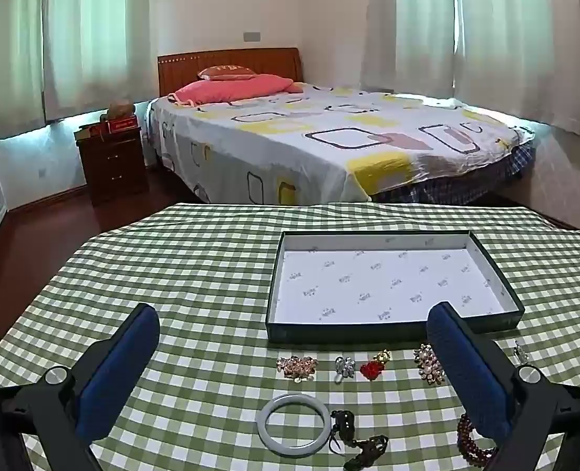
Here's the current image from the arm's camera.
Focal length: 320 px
* **camera-to-dark corded charm near (366, 446) distance:** 245mm
* **camera-to-gold-pink brooch near (297, 367) distance:** 336mm
* **camera-to-red ornament near (374, 367) distance:** 323mm
* **camera-to-point (237, 76) distance:** 2155mm
* **camera-to-tray near (390, 278) distance:** 464mm
